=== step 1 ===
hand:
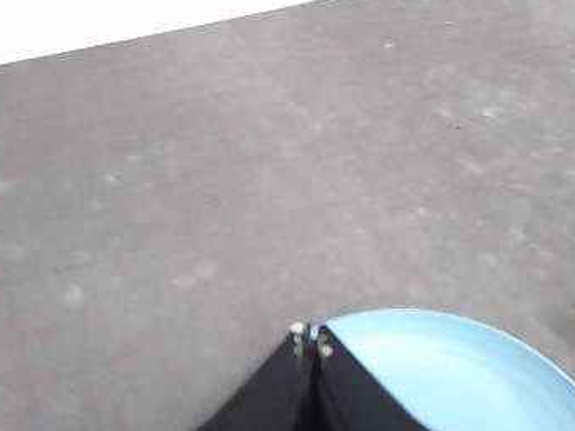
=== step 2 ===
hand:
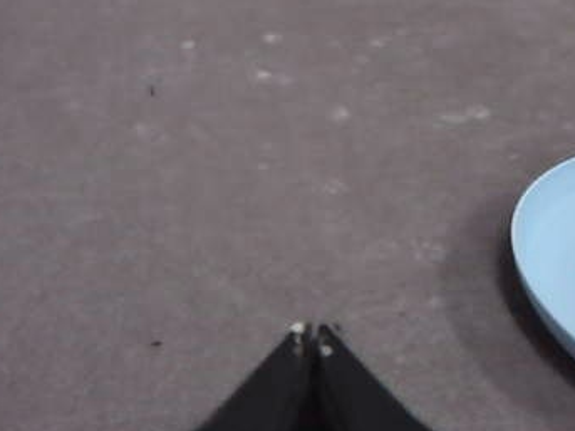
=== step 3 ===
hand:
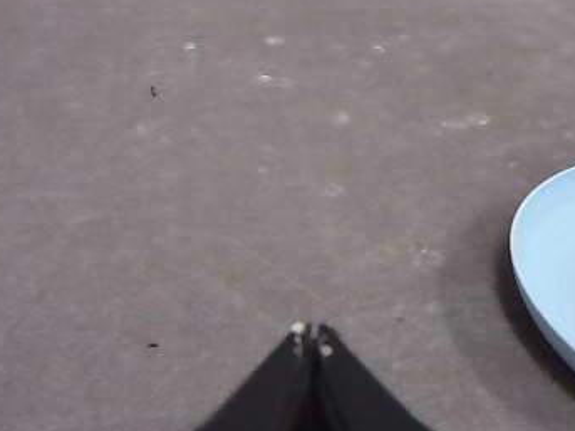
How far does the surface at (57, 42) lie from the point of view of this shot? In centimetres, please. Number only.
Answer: 58.9
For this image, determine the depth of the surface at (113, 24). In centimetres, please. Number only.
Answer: 62.2
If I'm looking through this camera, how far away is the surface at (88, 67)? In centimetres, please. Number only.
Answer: 54.8
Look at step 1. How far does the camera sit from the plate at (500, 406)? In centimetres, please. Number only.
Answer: 43.1
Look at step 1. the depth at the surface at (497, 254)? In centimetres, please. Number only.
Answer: 54.2
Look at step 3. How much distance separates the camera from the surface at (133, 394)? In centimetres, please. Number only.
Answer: 28.8
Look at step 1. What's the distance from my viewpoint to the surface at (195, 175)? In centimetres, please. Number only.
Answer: 61.5
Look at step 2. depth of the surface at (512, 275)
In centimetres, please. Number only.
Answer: 34.1
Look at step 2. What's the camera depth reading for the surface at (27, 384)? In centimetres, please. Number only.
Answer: 29.4
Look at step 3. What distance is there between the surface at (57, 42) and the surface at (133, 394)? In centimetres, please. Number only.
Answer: 38.1
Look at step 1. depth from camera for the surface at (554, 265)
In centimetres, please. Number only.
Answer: 53.2
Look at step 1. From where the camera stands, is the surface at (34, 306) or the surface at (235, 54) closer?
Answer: surface at (34, 306)
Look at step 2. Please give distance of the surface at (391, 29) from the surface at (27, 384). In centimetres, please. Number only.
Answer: 41.9
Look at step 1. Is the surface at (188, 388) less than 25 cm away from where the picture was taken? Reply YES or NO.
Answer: NO
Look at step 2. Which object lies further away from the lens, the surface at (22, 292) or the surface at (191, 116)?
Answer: surface at (191, 116)
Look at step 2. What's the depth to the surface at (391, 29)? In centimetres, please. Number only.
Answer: 60.5
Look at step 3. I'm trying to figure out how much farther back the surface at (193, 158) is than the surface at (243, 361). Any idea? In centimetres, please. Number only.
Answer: 13.7
